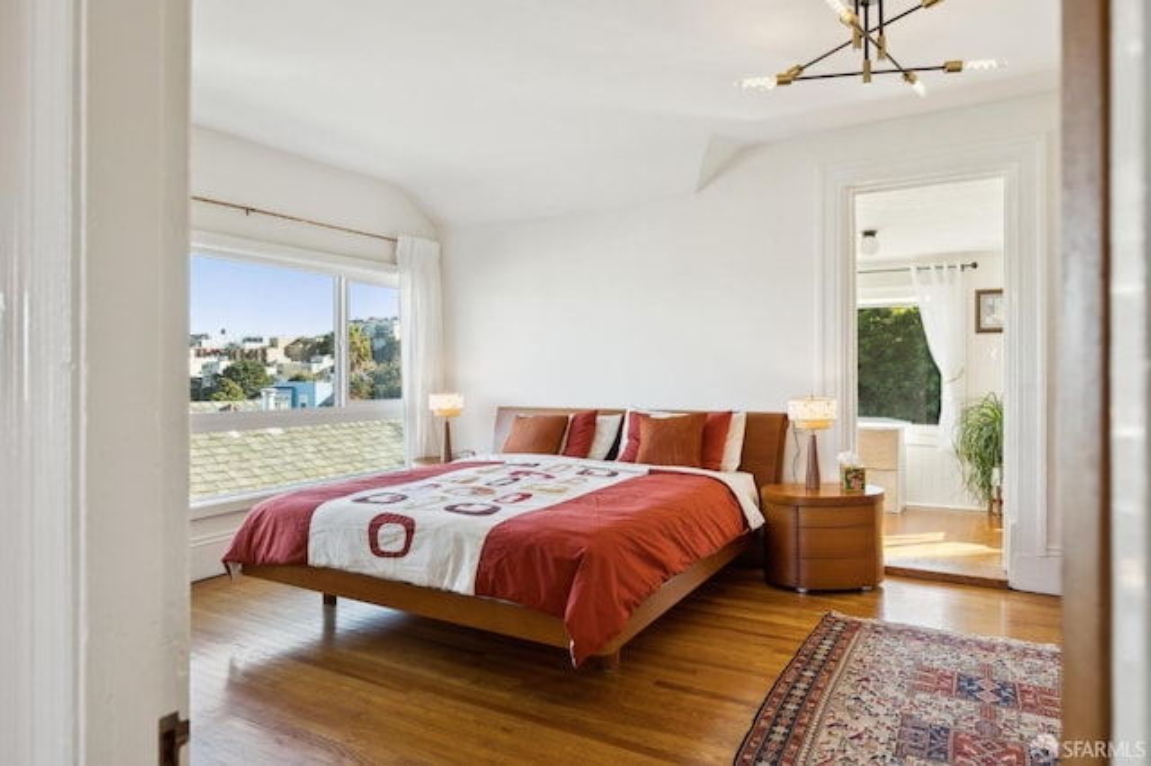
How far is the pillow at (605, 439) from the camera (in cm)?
492.2
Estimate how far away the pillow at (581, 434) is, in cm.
494.1
